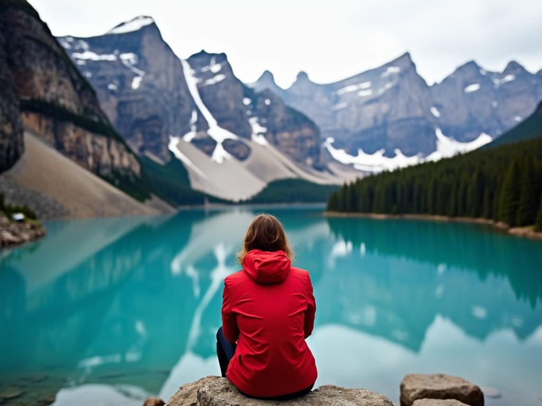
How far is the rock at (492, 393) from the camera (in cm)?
712.9
